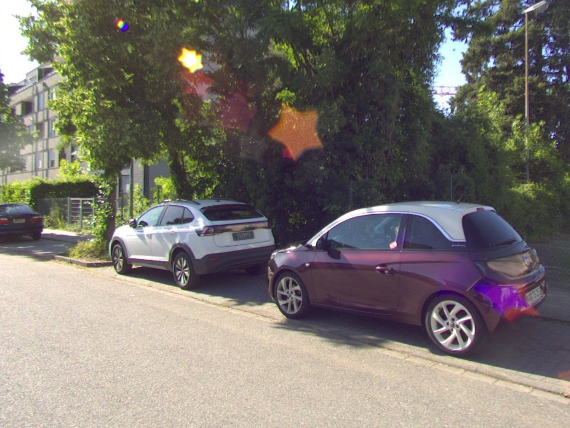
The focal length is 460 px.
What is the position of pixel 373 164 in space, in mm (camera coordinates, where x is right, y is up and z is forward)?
(2288, 1238, 11564)

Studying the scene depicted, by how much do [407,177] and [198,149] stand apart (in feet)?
21.4

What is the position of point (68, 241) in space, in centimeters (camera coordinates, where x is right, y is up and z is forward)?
(-850, -101, 1947)

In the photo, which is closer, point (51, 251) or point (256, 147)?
point (256, 147)

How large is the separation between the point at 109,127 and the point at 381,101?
6434 millimetres

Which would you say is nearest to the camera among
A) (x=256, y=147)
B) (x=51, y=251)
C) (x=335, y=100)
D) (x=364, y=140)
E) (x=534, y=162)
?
(x=364, y=140)

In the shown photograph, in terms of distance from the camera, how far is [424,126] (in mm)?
12764

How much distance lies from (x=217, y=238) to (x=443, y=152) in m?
9.92

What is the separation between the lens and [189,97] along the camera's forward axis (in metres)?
11.0

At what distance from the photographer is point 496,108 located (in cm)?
2107

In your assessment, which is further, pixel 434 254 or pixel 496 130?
pixel 496 130

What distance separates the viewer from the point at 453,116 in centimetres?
1561

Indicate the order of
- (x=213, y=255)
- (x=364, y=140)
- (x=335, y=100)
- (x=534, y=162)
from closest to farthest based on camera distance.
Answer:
(x=213, y=255)
(x=364, y=140)
(x=335, y=100)
(x=534, y=162)

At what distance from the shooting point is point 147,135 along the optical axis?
11101 millimetres

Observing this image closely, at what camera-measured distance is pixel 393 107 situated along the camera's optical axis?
36.2ft

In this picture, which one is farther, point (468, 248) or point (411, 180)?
point (411, 180)

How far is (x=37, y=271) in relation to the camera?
38.1 feet

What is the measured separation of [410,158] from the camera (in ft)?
42.5

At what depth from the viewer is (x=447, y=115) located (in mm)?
16332

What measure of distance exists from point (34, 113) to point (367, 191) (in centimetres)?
4855

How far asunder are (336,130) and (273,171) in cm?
248

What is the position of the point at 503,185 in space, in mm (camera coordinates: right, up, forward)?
(7455, 927, 14929)

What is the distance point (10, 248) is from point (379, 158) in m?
13.7
